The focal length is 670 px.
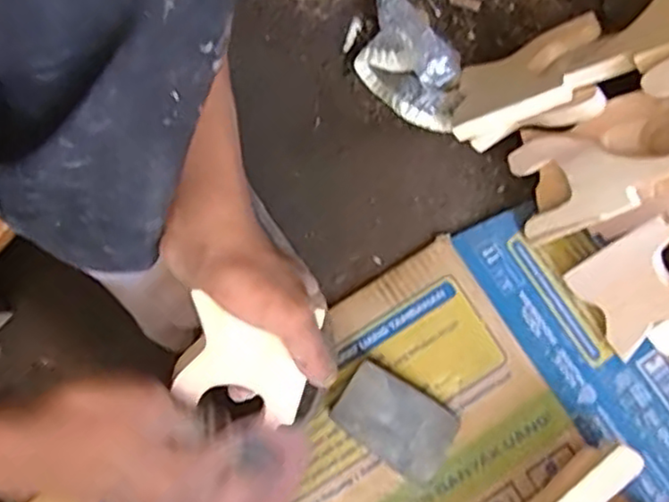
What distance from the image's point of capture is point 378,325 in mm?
506

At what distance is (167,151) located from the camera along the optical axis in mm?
279

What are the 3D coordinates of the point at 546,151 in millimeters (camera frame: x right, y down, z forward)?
(156, -74, 487)

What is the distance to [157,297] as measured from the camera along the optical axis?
19.19 inches

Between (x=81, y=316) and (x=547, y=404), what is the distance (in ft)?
1.20

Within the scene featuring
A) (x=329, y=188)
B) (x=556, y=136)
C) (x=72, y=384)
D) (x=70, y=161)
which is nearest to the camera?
(x=70, y=161)

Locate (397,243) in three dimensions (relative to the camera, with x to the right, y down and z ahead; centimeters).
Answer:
(4.9, -0.7, 51.5)

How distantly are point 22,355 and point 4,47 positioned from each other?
1.289 feet

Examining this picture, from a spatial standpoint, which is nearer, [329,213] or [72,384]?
[72,384]

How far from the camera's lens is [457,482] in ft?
1.59

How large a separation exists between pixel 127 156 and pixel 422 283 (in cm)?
28.3

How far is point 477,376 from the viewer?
49.8 cm

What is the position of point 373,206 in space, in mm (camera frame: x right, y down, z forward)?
(31, -35, 521)

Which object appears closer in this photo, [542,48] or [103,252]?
[103,252]

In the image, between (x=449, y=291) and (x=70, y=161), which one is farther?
(x=449, y=291)

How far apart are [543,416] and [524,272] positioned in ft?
0.34

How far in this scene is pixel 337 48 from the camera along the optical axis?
56.5 centimetres

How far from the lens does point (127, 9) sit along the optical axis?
0.21 meters

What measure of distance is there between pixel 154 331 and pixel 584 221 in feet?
1.05

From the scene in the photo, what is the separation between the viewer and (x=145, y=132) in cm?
26.0

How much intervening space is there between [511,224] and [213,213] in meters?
0.28

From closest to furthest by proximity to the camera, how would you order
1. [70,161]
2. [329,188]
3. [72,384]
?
1. [70,161]
2. [72,384]
3. [329,188]

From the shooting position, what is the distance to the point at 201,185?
329 mm
